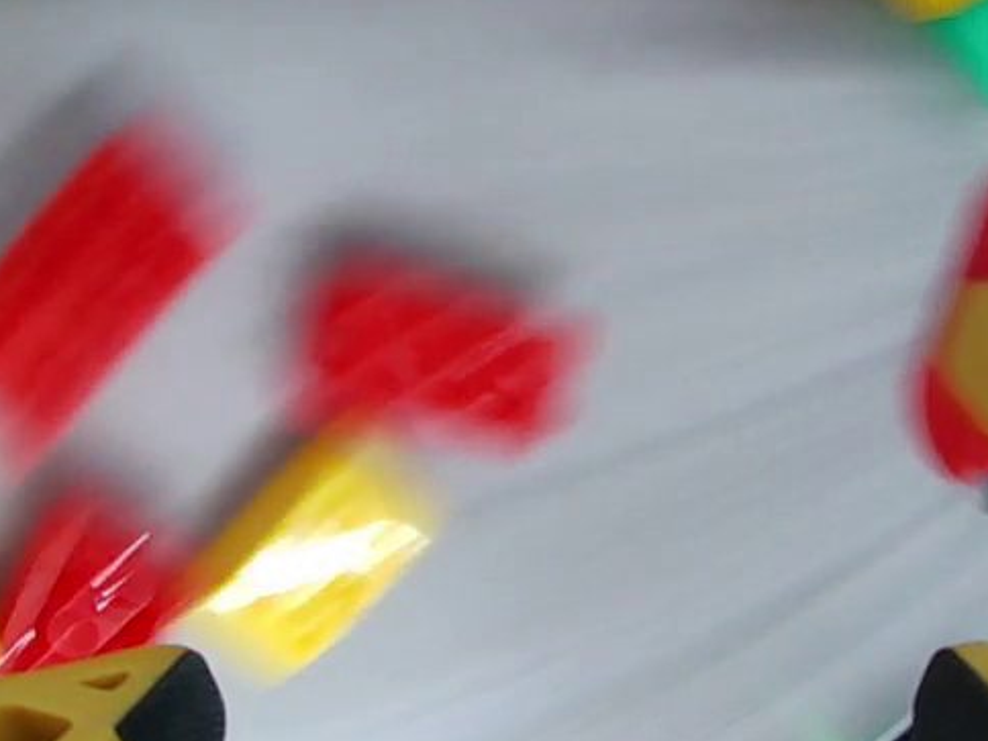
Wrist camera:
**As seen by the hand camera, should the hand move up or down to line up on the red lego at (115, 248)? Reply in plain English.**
Move the hand up.

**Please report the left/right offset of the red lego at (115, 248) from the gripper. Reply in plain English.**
Looks like 80 millimetres left.

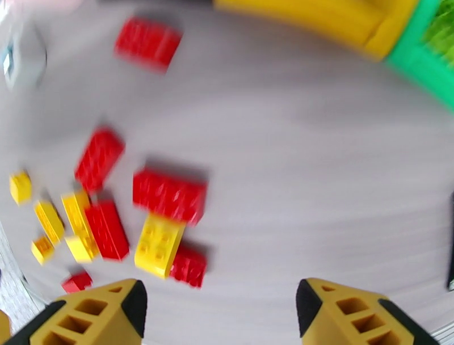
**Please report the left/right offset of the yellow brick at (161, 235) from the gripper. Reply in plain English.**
Looks like 57 millimetres left.

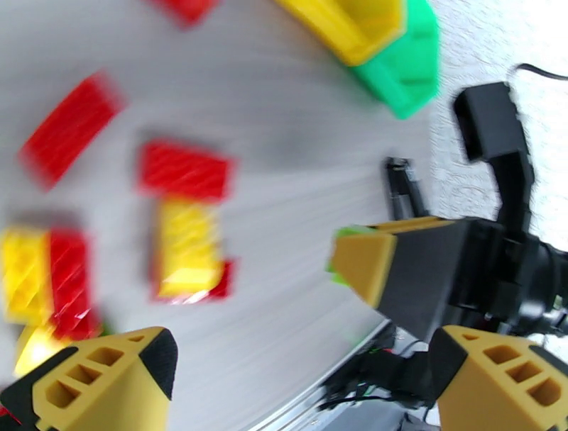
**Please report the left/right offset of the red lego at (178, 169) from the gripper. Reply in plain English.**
Looks like 72 millimetres left.

